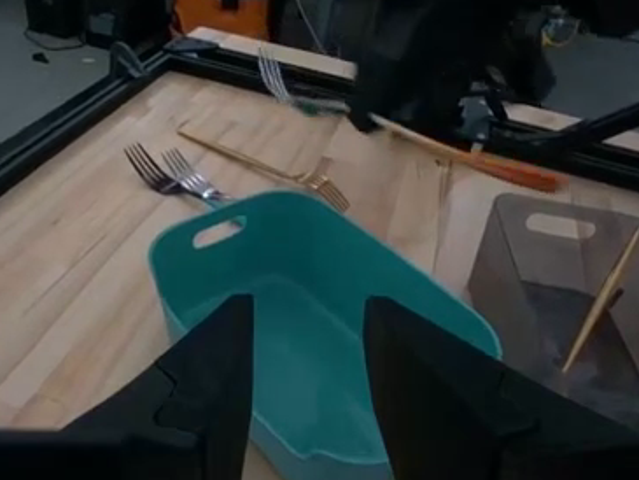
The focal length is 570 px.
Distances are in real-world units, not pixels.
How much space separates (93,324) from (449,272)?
1.003 feet

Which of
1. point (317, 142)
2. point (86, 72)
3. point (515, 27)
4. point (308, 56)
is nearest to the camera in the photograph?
point (515, 27)

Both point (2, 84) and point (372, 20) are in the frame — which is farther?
point (2, 84)

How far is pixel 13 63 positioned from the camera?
2.561 metres

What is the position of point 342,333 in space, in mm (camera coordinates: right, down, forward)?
(16, 71, 437)

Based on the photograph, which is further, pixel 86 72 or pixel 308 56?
pixel 86 72

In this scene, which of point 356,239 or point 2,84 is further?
point 2,84

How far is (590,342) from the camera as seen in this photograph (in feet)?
1.578

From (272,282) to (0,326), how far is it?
0.205 metres

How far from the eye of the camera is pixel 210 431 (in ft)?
0.201

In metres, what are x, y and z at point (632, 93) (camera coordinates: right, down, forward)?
(1.687, -0.795, 3.212)

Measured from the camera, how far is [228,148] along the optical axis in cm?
62.5

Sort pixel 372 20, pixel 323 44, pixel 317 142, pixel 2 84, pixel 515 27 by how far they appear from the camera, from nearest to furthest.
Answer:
pixel 372 20
pixel 515 27
pixel 317 142
pixel 2 84
pixel 323 44

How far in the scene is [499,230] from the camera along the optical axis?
44.1cm

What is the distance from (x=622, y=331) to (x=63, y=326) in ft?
1.447

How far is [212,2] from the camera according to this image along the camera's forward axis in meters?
2.561

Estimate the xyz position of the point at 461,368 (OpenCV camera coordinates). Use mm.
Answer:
(18, 17, 77)

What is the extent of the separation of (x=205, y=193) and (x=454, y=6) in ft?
1.087

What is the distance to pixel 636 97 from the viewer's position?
317.0 centimetres

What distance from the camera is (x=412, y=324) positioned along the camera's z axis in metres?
0.092

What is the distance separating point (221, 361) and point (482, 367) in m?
0.035

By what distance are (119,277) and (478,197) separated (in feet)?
1.278

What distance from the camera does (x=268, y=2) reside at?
2.721 meters
